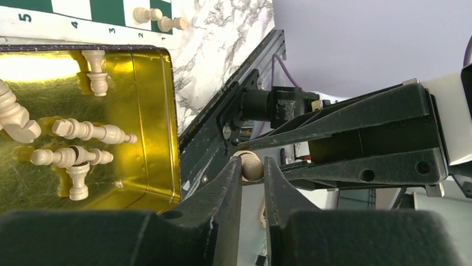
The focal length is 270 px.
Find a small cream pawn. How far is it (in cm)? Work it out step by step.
Position in the image: (168, 23)
Edge pixels: (158, 24), (187, 24)
Size in pixels = 187 - 158 = 29 px
Real size: about 3.4 cm
Distance from the camera = focal length * real size / size in pixels = 270 * 3.4 / 29 = 31.7 cm
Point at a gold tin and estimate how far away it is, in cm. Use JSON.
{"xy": [136, 182], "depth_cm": 30.2}
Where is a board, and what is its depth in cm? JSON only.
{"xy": [66, 7], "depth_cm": 21.6}
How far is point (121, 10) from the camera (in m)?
0.266
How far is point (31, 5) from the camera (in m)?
0.194
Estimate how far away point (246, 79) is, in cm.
57.1
